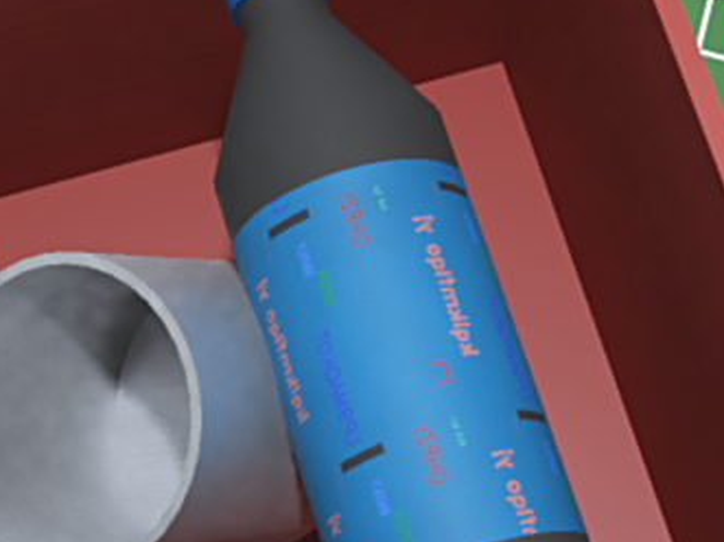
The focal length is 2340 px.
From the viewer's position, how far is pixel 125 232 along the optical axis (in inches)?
32.78

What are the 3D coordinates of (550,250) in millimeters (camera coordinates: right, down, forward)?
(67, -7, 833)

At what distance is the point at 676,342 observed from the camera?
2.330 ft

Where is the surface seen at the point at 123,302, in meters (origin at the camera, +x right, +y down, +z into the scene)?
(-0.070, 0.009, 0.694)

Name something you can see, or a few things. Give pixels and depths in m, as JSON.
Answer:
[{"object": "bottle", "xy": [390, 342], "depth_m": 0.611}, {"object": "mug", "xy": [110, 418], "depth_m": 0.713}]

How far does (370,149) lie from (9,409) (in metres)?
0.130

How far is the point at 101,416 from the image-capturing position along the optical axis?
70.9 cm

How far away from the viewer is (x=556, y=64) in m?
0.767

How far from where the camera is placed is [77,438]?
696 mm

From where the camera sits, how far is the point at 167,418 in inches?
27.86

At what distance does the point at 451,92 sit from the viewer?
0.852 meters

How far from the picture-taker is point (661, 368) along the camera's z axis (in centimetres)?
74.0
